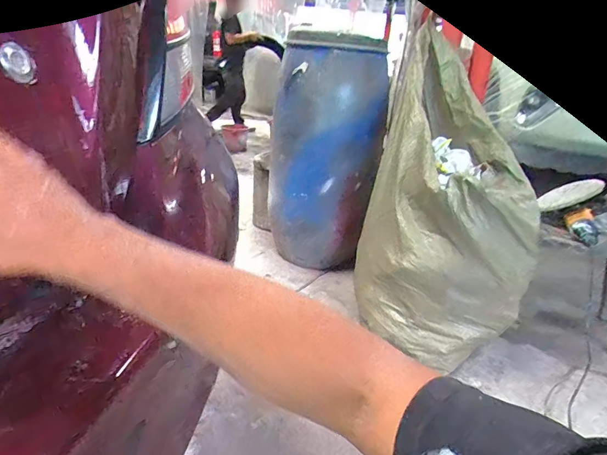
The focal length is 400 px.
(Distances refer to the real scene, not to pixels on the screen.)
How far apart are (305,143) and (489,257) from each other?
2.376ft

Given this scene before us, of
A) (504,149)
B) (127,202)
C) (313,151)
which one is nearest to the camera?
(127,202)

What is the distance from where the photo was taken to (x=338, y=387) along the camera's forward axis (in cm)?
26.9

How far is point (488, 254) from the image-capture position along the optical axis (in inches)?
46.03

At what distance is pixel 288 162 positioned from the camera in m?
1.491

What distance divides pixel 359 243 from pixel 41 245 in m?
1.207

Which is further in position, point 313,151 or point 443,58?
point 313,151

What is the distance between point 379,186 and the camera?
1.371 m

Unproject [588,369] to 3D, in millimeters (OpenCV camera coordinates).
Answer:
(1057, 528, 1468)

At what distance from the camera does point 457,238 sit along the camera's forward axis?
1.169 metres

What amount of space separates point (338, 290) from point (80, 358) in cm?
128.1

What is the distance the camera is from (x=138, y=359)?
0.340m

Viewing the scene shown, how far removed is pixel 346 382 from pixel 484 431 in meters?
0.086

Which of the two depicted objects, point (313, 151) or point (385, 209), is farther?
point (313, 151)

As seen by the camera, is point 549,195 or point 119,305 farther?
point 549,195

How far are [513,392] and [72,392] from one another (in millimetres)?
1447

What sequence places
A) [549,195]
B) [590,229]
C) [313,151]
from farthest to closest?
[549,195] → [590,229] → [313,151]

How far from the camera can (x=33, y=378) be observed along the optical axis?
0.958 ft

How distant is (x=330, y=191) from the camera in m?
1.491

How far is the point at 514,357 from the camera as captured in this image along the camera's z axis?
139.1cm

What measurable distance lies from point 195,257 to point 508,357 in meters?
1.420

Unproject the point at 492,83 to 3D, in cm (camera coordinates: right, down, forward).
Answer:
(99.7, -76.2, 208.8)

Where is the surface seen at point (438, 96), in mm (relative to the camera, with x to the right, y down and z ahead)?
(454, -441, 1335)
